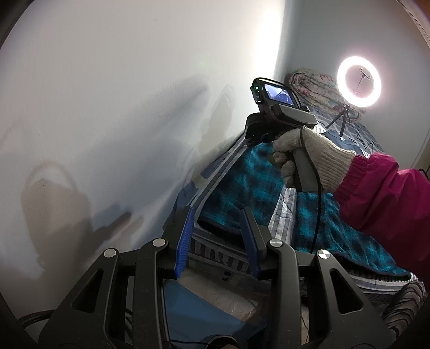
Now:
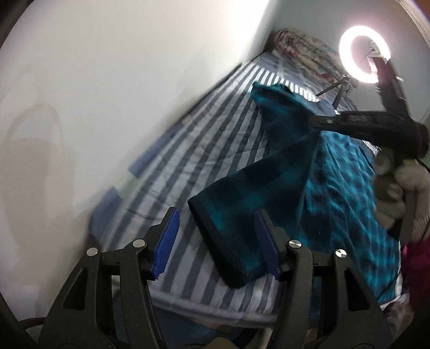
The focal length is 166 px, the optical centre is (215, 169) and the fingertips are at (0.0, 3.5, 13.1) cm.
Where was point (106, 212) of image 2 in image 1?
[184, 198]
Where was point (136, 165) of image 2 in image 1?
[204, 173]
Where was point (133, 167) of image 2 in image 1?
[204, 173]
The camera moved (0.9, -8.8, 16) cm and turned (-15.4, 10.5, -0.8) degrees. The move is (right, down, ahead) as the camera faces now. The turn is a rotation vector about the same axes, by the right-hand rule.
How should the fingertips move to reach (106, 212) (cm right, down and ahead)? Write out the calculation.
Match in image 1: (184, 198)
Lens distortion: too large to triangulate
Estimated depth ≈ 15.1 cm
Right of the camera ≈ -12.2 cm
Down from the camera ≈ 4.7 cm
From the fingertips = (right, down, depth) − fingertips = (-12.2, 4.7, 15.1) − (0.0, 3.5, 13.1) = (-12.2, 1.2, 2.0) cm
If I closed now, would that point be between the fingertips? no
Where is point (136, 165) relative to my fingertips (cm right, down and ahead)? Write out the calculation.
Match in image 1: (204, 173)
Lens distortion: small
With the camera's turn undone = (204, 173) rotated by (15.4, -10.5, 0.8) degrees = (172, 126)
Shift in y = 126 − 165 = -39 px
Pixels from centre = 126 − 169 = -43 px
Depth = (focal length × move down − pixels from centre × move ahead) / shift = (166 × (-8.8) − (-43) × 16) / (-39) = (-1460.8 − (-688)) / (-39) = -772.8 / (-39) = 19.8 cm
Right of the camera ≈ -10.3 cm
Down from the camera ≈ -0.6 cm
From the fingertips = (right, down, depth) − fingertips = (-10.3, -0.6, 19.8) − (0.0, 3.5, 13.1) = (-10.3, -4.1, 6.7) cm
If I closed now, would that point be between the fingertips? no
